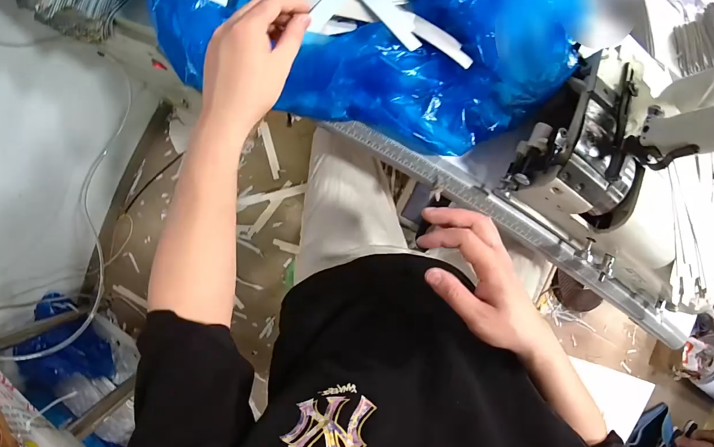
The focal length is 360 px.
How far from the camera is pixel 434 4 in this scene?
0.414m

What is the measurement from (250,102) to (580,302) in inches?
49.84

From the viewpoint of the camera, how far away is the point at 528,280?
0.570 meters

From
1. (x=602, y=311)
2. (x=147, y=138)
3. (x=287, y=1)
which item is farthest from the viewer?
(x=602, y=311)

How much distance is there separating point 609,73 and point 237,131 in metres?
0.454

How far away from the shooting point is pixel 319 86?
1.432 feet

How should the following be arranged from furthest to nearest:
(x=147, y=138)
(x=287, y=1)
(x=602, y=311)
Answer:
(x=602, y=311) → (x=147, y=138) → (x=287, y=1)

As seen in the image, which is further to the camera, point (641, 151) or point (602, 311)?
point (602, 311)

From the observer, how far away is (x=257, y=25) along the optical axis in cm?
26.4

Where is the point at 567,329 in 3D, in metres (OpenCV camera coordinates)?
(0.873, 0.434, 1.237)

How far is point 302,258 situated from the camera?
56.1 cm

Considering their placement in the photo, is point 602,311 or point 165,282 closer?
point 165,282

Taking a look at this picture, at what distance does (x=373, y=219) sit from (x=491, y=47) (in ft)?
1.077

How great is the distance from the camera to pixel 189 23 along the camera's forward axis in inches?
12.41

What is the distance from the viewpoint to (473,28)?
39.7cm

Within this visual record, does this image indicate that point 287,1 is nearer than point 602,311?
Yes

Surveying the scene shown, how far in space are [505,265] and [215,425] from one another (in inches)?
11.00

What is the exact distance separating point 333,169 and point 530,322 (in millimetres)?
395

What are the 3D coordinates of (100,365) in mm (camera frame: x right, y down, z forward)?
(-819, 451, 851)

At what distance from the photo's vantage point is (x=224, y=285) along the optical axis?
1.113ft

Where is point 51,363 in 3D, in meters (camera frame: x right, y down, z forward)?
(-0.866, 0.393, 0.665)

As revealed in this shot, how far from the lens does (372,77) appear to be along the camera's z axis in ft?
1.389

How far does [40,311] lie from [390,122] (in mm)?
1149
